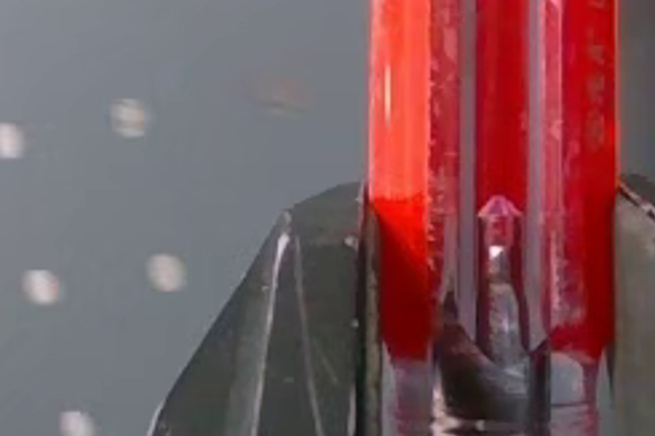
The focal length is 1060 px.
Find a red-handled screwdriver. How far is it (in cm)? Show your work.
Location: (493, 175)
Endpoints: (367, 188), (616, 188)
Size in pixels = 616 - 367 = 249 px
Real size ≈ 2.2 cm
Depth = focal length * real size / size in pixels = 1060 * 2.2 / 249 = 9.4 cm
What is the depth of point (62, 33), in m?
0.159
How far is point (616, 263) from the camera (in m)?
0.094
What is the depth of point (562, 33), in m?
0.093
